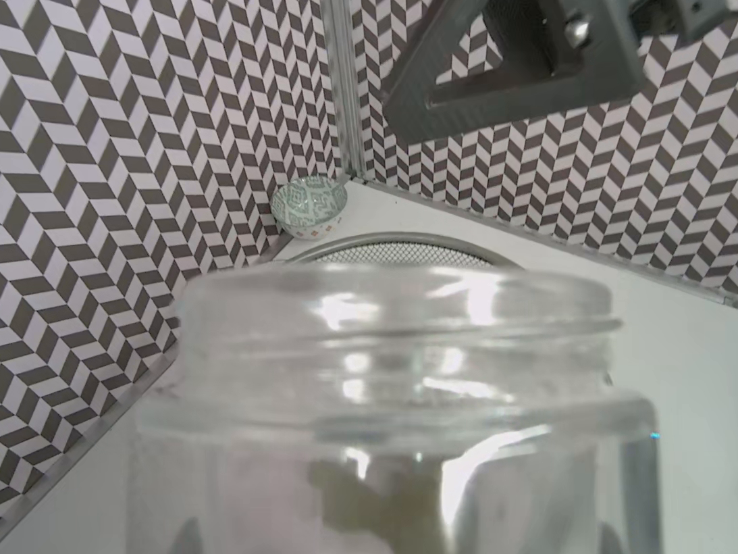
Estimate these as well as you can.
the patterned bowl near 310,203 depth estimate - 64.2 cm
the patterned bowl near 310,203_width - 9.6 cm
